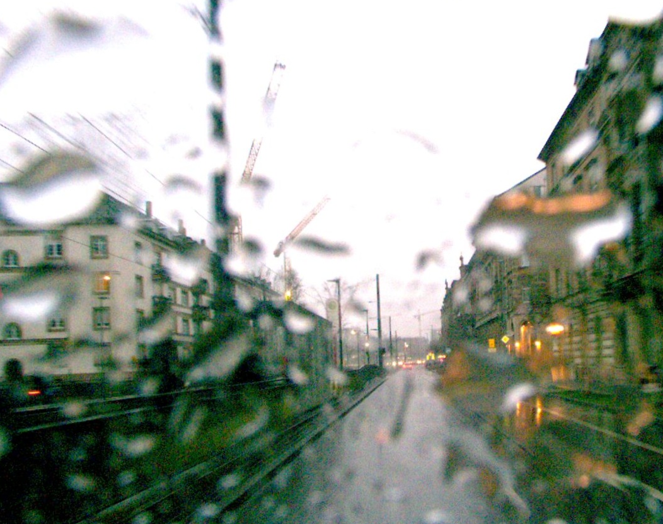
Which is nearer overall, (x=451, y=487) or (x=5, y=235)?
(x=451, y=487)

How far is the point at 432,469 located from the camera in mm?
8445

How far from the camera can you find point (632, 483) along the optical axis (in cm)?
680

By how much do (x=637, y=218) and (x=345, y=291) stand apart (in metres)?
12.4

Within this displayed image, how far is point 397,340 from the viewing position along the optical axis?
195 feet

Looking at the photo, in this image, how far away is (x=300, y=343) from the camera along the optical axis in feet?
47.2

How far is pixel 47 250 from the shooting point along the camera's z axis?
58.0 meters

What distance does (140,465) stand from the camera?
18.5ft

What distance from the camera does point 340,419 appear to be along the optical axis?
1562 centimetres

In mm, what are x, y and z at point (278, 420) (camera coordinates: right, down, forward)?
(-959, 2936, 11328)

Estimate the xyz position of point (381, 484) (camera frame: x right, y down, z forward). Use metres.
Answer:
(0.64, 2.77, 7.39)

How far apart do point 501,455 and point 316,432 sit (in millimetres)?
33010

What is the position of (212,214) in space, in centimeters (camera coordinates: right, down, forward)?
(-185, -69, 1030)

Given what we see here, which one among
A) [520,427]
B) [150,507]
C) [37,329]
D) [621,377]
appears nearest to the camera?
[150,507]

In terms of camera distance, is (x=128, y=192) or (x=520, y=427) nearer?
(x=128, y=192)

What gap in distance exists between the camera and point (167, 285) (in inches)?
2634

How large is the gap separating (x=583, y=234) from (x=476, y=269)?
9.94m

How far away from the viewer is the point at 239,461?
8240 mm

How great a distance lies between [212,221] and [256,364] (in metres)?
3.01

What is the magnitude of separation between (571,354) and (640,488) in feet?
110

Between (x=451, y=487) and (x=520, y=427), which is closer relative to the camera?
(x=451, y=487)

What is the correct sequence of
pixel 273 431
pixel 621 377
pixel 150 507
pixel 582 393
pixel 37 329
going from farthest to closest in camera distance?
pixel 37 329
pixel 621 377
pixel 582 393
pixel 273 431
pixel 150 507

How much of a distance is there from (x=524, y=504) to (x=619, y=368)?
25150 millimetres
